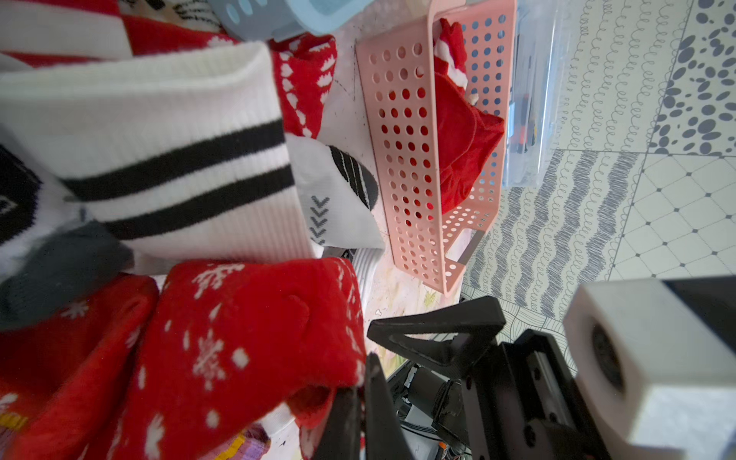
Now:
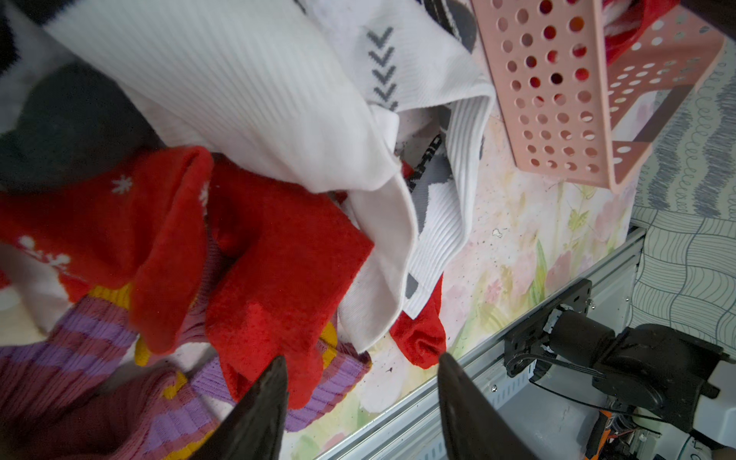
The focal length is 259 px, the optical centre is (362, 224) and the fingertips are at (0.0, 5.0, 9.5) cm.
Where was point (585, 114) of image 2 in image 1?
[432, 240]
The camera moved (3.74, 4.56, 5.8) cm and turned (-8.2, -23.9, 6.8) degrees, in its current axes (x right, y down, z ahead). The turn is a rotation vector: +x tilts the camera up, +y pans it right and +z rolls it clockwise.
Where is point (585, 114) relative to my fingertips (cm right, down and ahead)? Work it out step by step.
In image 1: (432, 240)
Lens distortion: small, but non-square pixels can throw off triangulation
Estimated depth ≈ 18.9 cm
Right of the camera ≈ 16.3 cm
Down from the camera ≈ -7.5 cm
Offset = (right, down, depth) − fingertips = (16.3, -7.5, 18.9) − (0.0, 5.0, 9.5) = (16.3, -12.5, 9.4) cm
Between the fingers? no
